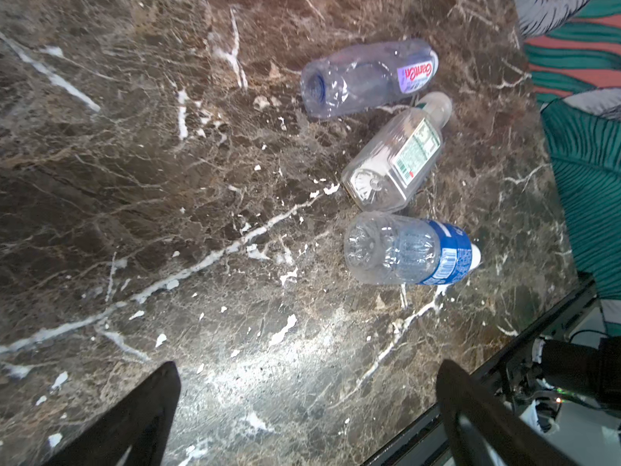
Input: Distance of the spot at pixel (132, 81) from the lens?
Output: 19.0 cm
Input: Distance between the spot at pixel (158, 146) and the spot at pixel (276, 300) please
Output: 14.7 cm
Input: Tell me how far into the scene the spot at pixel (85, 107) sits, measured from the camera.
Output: 17.5 cm
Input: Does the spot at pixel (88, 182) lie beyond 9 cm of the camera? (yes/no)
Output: yes
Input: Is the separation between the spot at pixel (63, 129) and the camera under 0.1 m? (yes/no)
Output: no
